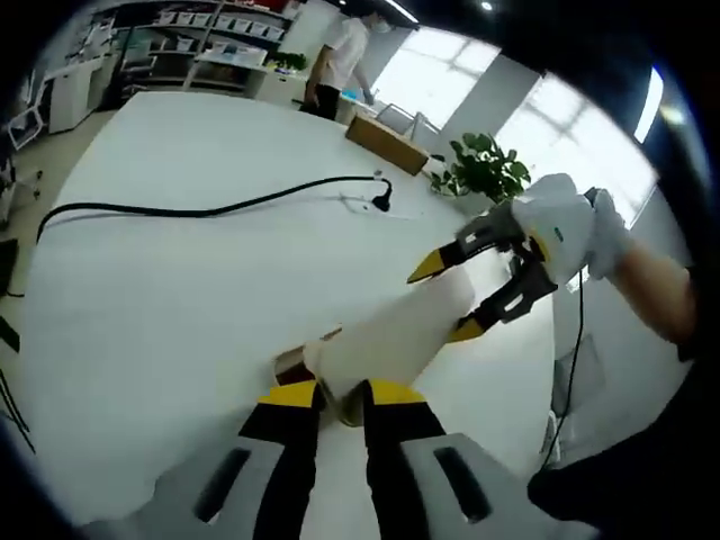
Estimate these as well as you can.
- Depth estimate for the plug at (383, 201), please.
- 43.7 centimeters
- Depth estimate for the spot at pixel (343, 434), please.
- 15.2 centimeters
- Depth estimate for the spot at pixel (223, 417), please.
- 11.9 centimeters
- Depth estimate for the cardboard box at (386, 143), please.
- 72.4 centimeters
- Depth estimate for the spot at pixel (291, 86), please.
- 190.9 centimeters
